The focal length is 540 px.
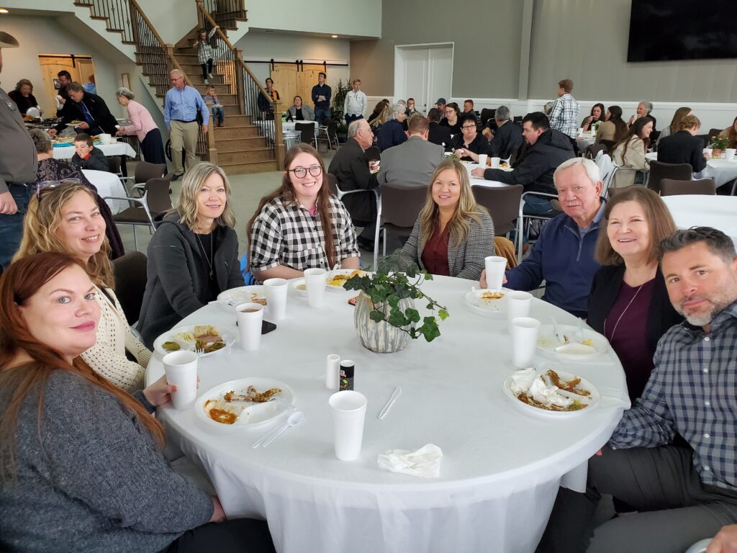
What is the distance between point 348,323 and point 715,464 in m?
1.13

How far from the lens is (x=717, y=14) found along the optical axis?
9.25 m

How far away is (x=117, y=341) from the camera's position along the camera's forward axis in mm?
1751

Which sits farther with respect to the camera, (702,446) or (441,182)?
(441,182)

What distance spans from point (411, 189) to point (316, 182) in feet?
5.05

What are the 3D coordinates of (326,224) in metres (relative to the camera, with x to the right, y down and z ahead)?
(-0.22, -0.27, 2.75)

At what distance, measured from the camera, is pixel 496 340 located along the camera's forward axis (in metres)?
1.71

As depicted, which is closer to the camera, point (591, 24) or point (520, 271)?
point (520, 271)

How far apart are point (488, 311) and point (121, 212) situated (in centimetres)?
387

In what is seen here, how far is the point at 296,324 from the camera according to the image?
184 centimetres

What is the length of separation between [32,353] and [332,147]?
40.6ft

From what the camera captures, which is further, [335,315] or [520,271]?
[520,271]

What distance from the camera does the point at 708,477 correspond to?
1.44m

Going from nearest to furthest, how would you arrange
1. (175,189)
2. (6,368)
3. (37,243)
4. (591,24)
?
(6,368) < (37,243) < (175,189) < (591,24)

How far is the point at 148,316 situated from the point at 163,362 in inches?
40.6

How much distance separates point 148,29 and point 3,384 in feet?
37.0

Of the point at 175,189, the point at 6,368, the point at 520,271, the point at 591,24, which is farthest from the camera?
the point at 591,24

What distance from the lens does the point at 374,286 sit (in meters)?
1.50

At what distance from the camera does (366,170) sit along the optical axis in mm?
4797

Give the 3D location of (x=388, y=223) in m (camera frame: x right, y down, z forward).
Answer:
(0.16, -0.43, 4.36)

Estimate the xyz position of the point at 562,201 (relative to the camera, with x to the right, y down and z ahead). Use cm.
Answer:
(90, -35, 248)

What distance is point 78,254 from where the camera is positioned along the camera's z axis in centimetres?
193

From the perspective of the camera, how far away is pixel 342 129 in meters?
12.6
